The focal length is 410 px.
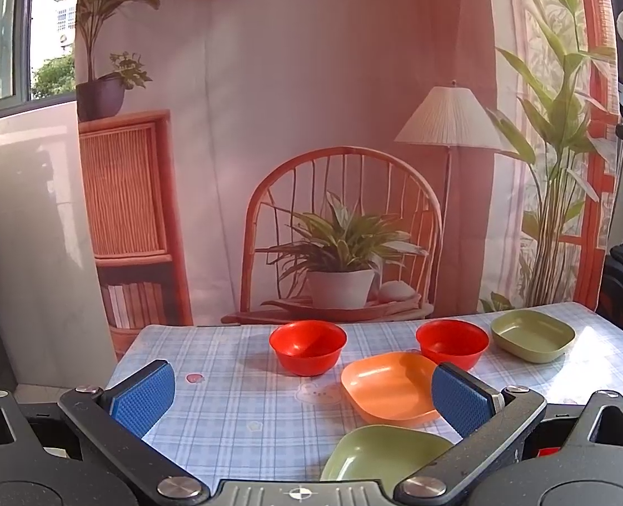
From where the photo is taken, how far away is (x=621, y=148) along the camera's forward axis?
804 millimetres

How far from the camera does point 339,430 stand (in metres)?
0.478

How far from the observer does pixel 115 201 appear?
0.739m

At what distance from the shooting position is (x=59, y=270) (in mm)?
1166

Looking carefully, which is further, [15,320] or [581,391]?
[15,320]

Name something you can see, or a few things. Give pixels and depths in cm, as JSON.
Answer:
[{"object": "printed backdrop", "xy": [309, 113], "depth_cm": 71.6}, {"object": "orange plate", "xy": [390, 385], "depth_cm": 55.9}]

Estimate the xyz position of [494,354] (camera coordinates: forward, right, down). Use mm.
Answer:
(615, 297, 162)

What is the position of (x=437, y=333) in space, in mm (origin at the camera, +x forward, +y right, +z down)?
(630, 199, 126)

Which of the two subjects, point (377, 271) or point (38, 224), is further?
point (38, 224)

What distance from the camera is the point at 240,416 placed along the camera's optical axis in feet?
1.645

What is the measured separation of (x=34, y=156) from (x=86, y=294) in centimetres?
47.2

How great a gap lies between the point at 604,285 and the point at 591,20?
0.699 meters

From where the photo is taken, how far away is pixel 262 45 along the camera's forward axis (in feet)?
2.197

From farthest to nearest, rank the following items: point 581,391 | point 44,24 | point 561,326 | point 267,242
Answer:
point 44,24 > point 267,242 > point 561,326 > point 581,391

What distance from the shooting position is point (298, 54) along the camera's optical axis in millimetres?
679

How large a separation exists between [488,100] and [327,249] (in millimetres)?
437

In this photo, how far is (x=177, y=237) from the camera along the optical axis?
771 millimetres

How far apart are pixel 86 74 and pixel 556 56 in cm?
94.2
